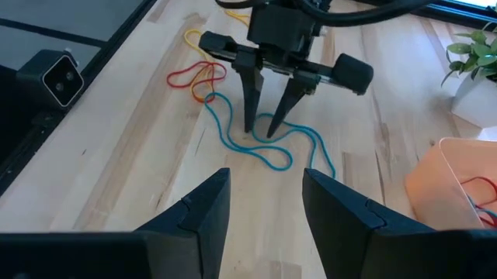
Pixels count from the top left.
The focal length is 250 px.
Input: how much further does the gripper need to advance to be level with the translucent orange bin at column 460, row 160
(in mm) Just the number.
Output: 154
Input: Left or right of the claw is the translucent orange bin?
Output: right
